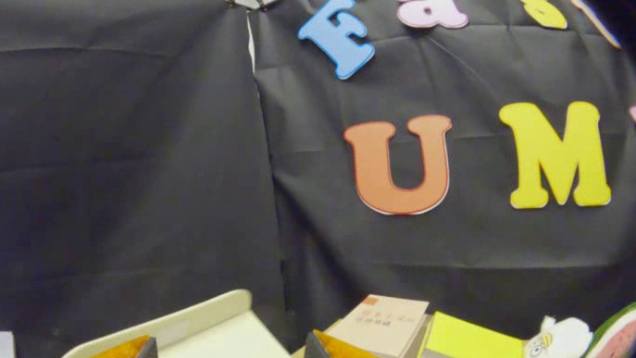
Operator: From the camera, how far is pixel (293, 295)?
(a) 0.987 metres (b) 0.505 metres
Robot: a
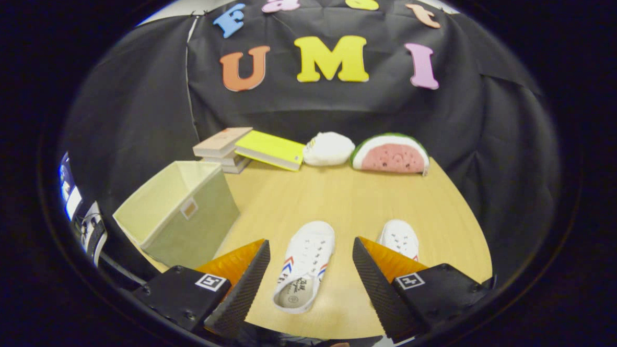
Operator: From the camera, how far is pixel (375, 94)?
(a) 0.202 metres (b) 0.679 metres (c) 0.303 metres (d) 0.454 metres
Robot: b
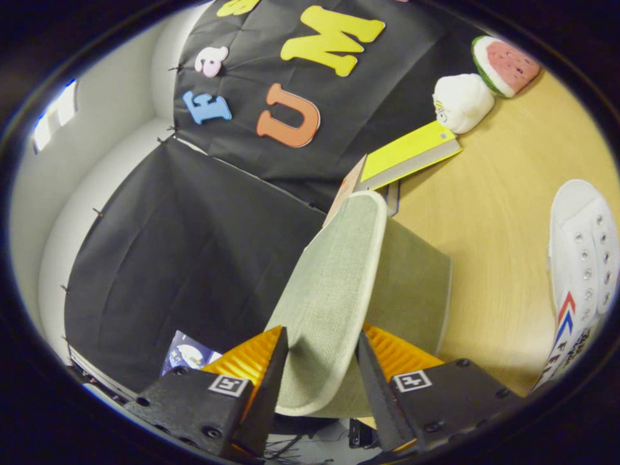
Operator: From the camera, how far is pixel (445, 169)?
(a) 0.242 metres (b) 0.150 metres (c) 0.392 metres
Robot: c
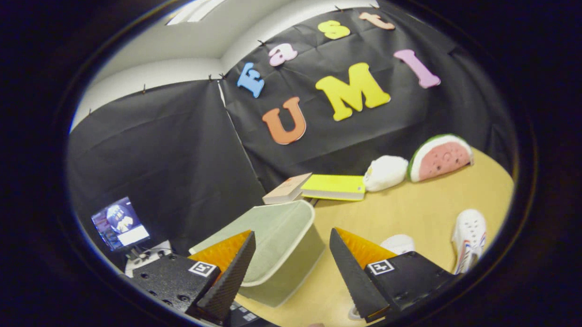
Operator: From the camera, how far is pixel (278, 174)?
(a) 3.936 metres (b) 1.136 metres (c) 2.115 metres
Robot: b
